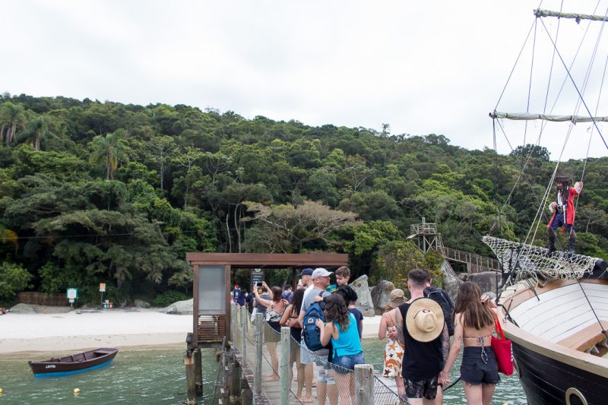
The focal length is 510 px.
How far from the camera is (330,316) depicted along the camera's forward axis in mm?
5246

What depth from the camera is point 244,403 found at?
1001 cm

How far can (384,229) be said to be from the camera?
4056 cm

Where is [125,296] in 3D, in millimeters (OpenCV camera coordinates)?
(-12740, 6737, 36219)

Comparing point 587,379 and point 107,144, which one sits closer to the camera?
point 587,379

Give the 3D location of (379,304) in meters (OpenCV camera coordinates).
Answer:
(5.31, 7.15, 35.59)

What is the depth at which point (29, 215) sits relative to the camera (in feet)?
114

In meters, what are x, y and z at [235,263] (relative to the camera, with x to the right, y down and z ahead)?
(-1.91, 1.70, 14.20)

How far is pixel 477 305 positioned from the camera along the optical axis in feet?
15.3

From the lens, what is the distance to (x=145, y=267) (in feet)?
114

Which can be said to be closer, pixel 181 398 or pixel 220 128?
pixel 181 398

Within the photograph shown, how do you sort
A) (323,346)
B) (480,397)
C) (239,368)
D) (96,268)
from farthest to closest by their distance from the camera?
(96,268) > (239,368) > (323,346) > (480,397)

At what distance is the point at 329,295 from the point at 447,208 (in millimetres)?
42502

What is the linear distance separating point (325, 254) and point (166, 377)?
8389 millimetres

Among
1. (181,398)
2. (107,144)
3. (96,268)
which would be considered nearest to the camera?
(181,398)

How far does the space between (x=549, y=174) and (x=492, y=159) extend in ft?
37.5

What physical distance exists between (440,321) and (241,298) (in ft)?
52.6

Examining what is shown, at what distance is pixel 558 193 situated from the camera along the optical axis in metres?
10.2

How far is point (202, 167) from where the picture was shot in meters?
49.6

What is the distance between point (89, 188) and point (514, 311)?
33988mm

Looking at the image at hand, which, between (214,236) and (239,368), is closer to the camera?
(239,368)

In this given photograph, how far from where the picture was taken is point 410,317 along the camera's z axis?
465cm

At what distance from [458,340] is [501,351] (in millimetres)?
447
